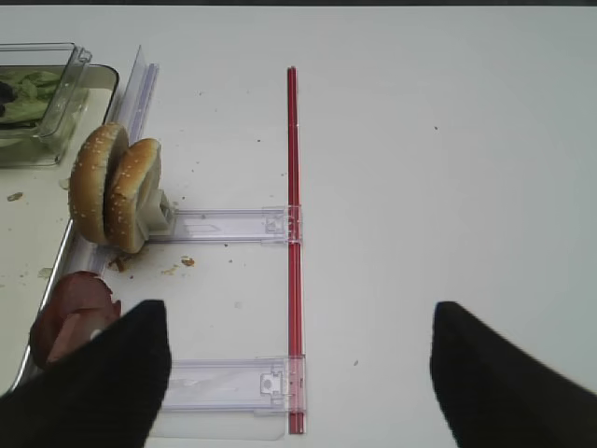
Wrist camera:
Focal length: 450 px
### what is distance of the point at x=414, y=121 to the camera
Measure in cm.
49.3 cm

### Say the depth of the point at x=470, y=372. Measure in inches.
3.8 in

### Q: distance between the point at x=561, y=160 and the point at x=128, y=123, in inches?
17.5 in

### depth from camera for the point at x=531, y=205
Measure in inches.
16.8 in

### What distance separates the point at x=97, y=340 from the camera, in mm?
94 mm

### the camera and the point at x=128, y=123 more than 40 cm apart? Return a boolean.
true

